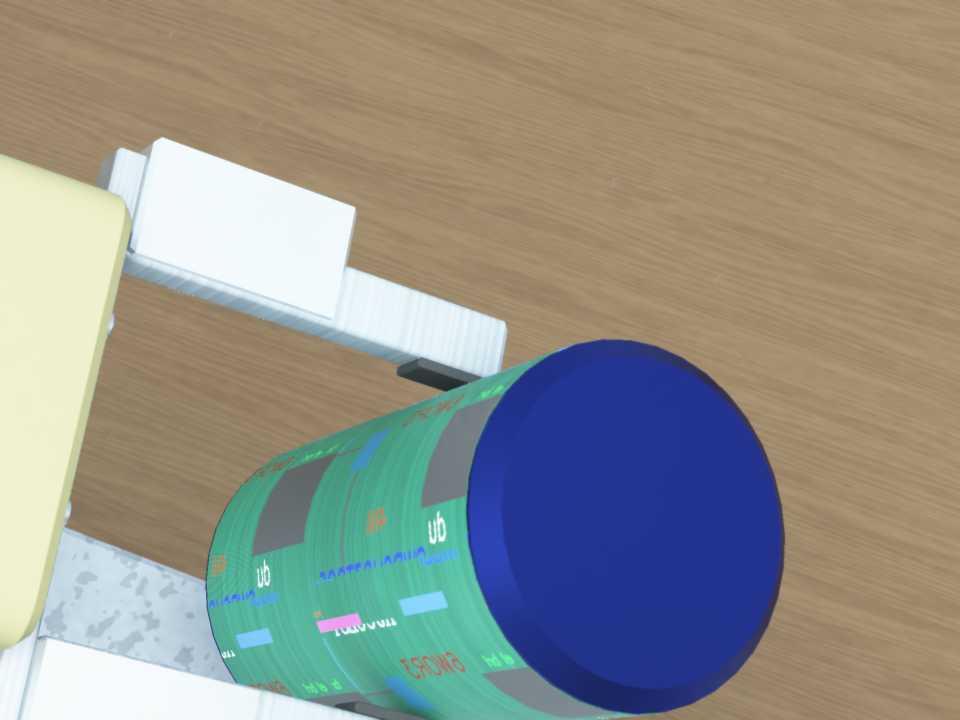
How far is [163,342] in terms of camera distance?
1.452 metres

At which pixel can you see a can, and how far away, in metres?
(510, 548), 0.372 metres

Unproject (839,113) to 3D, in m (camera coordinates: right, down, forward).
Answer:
(0.245, -0.168, 1.520)

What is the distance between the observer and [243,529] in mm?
459

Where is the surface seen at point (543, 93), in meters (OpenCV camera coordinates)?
(0.044, -0.183, 1.532)

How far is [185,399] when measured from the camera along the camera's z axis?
1.433 metres

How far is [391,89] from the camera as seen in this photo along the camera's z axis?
60.47 inches

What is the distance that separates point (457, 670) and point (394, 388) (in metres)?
1.041

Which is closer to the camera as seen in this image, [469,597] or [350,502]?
[469,597]

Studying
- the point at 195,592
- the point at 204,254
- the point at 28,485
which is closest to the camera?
the point at 28,485

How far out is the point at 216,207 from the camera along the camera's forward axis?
0.418m

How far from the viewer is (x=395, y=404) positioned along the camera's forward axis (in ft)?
4.685

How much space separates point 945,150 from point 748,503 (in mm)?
1150

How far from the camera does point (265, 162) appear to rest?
1.512 m

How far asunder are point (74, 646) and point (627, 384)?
107 millimetres

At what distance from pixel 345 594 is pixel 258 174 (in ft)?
0.266

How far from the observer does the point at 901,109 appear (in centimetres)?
152.0

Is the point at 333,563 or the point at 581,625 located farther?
the point at 333,563
